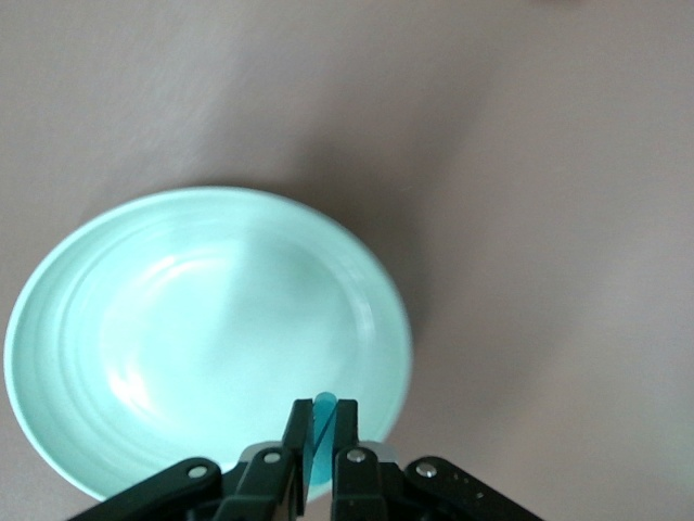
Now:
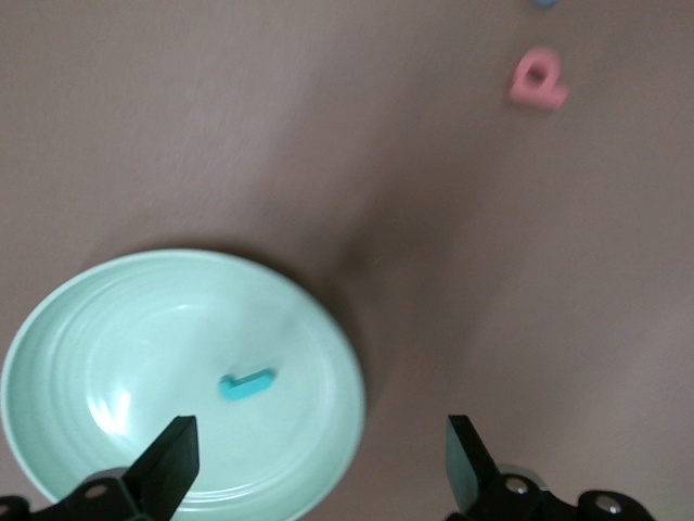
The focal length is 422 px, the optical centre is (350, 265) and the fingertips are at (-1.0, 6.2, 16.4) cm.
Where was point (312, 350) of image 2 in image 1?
[347, 291]
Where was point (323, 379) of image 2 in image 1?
[361, 324]
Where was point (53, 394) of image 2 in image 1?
[65, 375]
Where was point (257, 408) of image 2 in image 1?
[293, 365]
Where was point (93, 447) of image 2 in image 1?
[117, 429]
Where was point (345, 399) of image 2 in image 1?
[387, 344]
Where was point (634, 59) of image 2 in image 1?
out of view
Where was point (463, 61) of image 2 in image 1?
out of view
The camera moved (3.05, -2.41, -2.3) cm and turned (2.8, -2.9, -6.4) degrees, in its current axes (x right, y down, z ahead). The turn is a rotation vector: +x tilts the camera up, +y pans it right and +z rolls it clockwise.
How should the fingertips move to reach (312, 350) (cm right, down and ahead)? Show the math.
Same point in image 1: (347, 291)
Lens distortion: small
With the camera's turn undone = (347, 291) rotated by (-2.8, 2.9, 6.4) degrees = (364, 312)
Shift in x = 364 - 312 = 52 px
Pixels from centre = 364 - 350 = 14 px
Depth = (focal length · move right - pixels from centre · move ahead) / shift = (422 · 3.05 - 14 · (-2.3)) / 52 = (1287.1 - (-32.2)) / 52 = 1319.3 / 52 = 25.4 cm
Right of the camera = (x - centre x) · depth / focal length = (312 - 350) · 25.4 / 422 = -2.3 cm
Down from the camera = (y - centre y) · depth / focal length = (350 - 265) · 25.4 / 422 = 5.1 cm
Offset = (right, down, depth) - fingertips = (-2.3, 5.1, 25.4) - (-1.0, 6.2, 16.4) = (-1.3, -1.1, 9.0) cm
If I closed now, would that point be between the fingertips? no
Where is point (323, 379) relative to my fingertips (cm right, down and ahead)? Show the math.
Same point in image 1: (361, 324)
Lens distortion: small
With the camera's turn undone = (361, 324) rotated by (-2.8, 2.9, 6.4) degrees = (375, 347)
Shift in x = 375 - 323 = 52 px
Pixels from centre = 375 - 350 = 25 px
Depth = (focal length · move right - pixels from centre · move ahead) / shift = (422 · 3.05 - 25 · (-2.3)) / 52 = (1287.1 - (-57.5)) / 52 = 1344.6 / 52 = 25.9 cm
Right of the camera = (x - centre x) · depth / focal length = (323 - 350) · 25.9 / 422 = -1.7 cm
Down from the camera = (y - centre y) · depth / focal length = (379 - 265) · 25.9 / 422 = 7.0 cm
Offset = (right, down, depth) - fingertips = (-1.7, 7.0, 25.9) - (-1.0, 6.2, 16.4) = (-0.7, 0.8, 9.5) cm
If I closed now, would that point be between the fingertips? no
